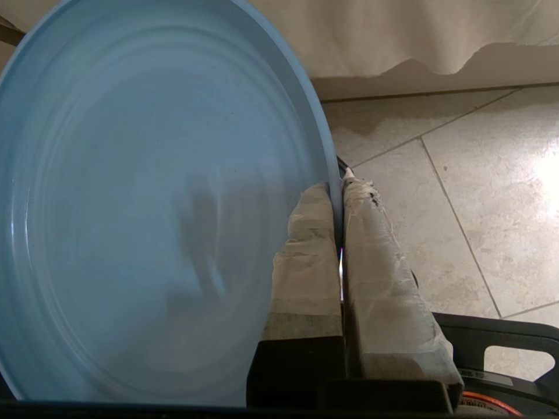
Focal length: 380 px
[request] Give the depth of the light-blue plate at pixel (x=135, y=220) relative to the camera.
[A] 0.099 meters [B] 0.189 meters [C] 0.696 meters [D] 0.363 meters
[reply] B
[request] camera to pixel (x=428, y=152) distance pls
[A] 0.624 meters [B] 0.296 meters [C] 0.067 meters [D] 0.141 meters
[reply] A
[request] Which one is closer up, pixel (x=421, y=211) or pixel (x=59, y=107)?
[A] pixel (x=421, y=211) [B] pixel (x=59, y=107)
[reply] B
